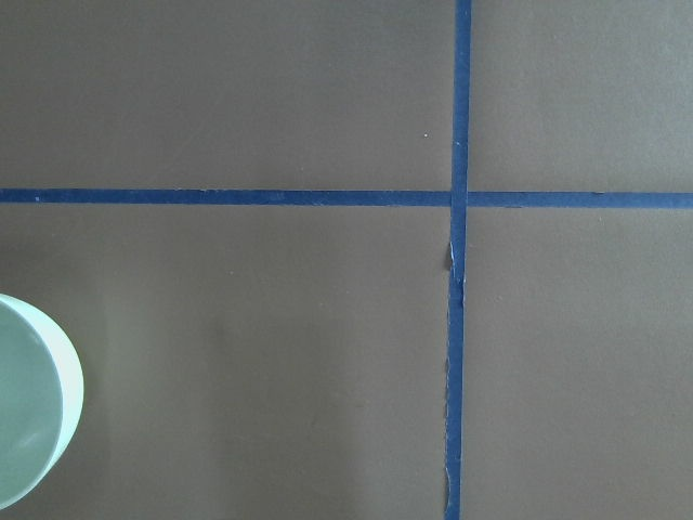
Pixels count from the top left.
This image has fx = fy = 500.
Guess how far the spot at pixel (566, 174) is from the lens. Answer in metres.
0.325 metres
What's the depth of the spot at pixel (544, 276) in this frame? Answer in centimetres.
32.7 centimetres
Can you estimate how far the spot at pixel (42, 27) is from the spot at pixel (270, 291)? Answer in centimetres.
24.2 centimetres
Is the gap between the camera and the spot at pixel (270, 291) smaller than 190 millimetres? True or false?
false
